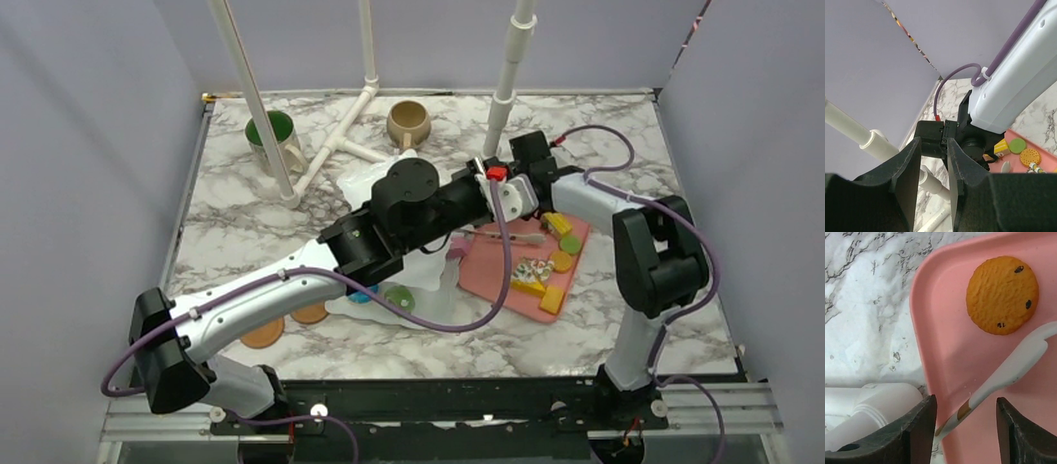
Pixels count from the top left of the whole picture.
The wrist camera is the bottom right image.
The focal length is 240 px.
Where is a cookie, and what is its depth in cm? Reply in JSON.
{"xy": [1003, 295], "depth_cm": 13.2}
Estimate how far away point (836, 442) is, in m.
0.12
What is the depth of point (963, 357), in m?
0.16
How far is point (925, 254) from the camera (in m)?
0.15
